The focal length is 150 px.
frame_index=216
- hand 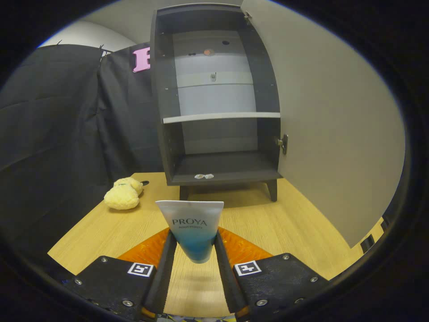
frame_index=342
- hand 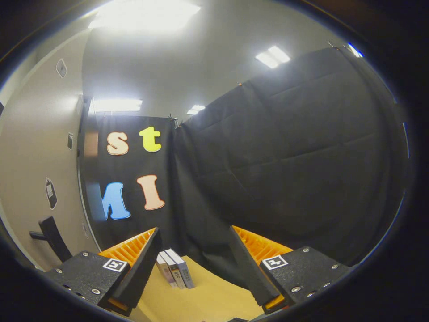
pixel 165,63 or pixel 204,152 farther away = pixel 165,63
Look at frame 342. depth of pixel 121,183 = 0.949m
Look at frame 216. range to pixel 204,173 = 0.472m
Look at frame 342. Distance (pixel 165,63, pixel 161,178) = 1.900m
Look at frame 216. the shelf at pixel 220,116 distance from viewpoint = 0.365m
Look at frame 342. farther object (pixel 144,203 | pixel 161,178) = pixel 161,178
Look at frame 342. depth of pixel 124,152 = 1.086m
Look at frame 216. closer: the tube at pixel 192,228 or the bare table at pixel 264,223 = the tube
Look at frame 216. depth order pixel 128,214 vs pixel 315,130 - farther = pixel 128,214
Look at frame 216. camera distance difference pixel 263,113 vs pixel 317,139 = 0.130m
